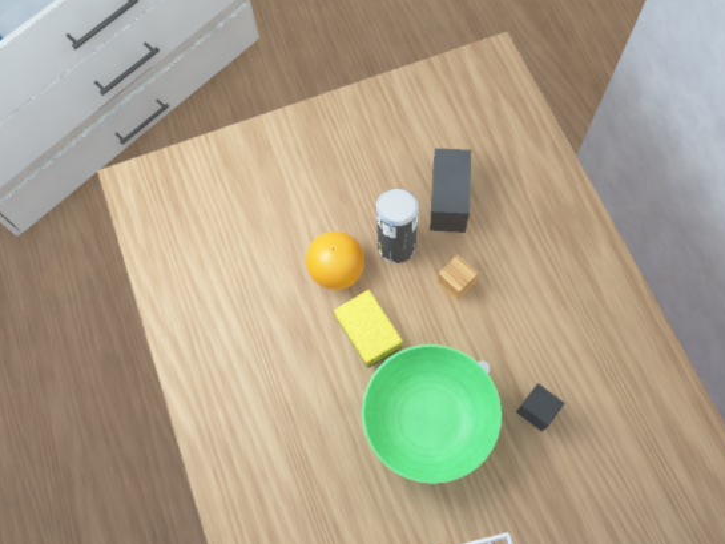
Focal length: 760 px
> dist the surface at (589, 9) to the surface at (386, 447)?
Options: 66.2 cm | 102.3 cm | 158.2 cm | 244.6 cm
158.2 cm
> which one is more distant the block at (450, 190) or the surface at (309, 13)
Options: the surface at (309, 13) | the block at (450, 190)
the surface at (309, 13)
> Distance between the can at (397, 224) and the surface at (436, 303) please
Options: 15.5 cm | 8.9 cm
15.5 cm
